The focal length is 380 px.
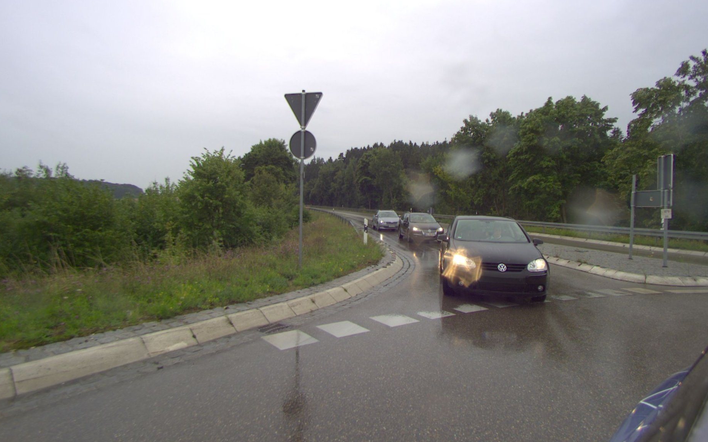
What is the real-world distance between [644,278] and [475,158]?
3450cm

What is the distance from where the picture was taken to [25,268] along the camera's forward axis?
32.3 ft

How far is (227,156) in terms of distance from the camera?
16248 mm

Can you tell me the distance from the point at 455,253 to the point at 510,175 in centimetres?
3944

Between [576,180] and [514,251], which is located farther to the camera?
[576,180]

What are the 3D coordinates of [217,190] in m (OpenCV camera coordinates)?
(-5.67, -1.20, 15.70)

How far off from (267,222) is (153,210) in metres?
6.86

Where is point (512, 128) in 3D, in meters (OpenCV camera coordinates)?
(17.43, -9.79, 42.04)

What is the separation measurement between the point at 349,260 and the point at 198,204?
31.2 feet

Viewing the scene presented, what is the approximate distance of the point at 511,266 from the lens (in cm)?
618

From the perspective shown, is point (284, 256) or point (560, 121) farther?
point (560, 121)

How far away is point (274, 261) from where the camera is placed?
815 cm

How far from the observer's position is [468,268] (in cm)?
650

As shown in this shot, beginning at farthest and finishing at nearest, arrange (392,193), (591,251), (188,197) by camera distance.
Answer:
(392,193), (188,197), (591,251)

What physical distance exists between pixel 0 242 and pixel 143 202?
8.65 m

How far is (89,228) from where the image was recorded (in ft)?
34.2

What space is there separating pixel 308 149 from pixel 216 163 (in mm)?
10002

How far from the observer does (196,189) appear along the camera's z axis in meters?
15.8

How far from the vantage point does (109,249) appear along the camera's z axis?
11407mm

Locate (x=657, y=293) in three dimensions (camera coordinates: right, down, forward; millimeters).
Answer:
(5812, 1344, 7443)

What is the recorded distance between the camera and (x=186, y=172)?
672 inches

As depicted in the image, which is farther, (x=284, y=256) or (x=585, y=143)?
(x=585, y=143)

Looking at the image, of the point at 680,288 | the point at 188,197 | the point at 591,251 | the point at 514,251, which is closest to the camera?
the point at 514,251
